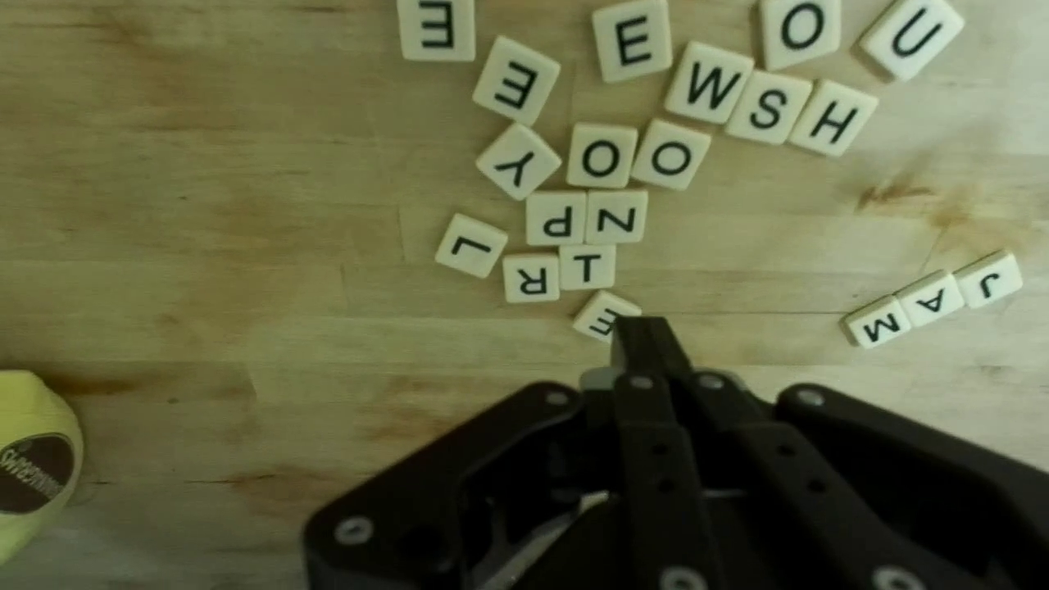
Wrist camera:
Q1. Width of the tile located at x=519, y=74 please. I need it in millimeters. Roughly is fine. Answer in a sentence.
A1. The estimated width of the tile located at x=519, y=74 is 19 mm.

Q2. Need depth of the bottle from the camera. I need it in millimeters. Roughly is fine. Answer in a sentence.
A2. The distance from the camera to the bottle comes out to 213 mm.

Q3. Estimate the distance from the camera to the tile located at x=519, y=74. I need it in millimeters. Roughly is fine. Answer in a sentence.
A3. Along the camera's viewing axis, the tile located at x=519, y=74 is 159 mm out.

